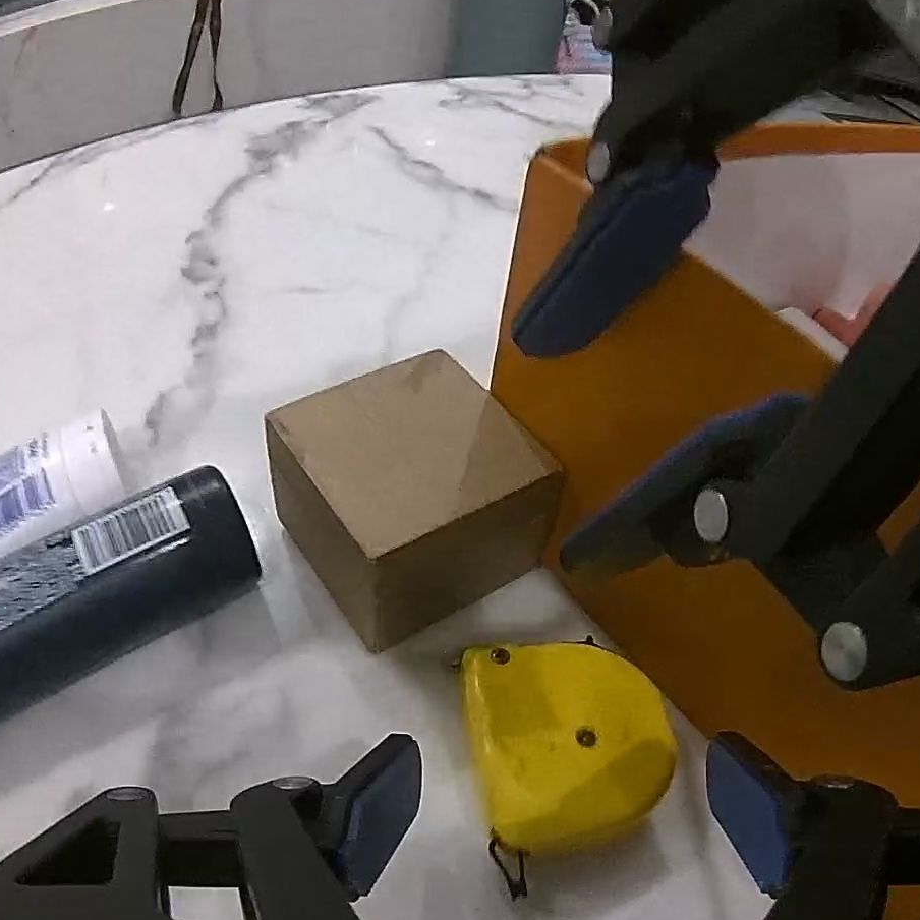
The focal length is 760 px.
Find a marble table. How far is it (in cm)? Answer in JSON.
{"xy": [152, 245], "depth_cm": 30.6}
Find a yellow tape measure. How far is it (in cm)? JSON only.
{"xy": [565, 744], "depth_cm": 17.8}
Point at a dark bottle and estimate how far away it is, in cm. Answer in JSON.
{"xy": [42, 590], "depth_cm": 16.1}
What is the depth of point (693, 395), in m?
0.15
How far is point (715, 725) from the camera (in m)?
0.20
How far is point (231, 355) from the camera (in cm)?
26.9
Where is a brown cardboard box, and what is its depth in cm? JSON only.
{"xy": [413, 494], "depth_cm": 18.3}
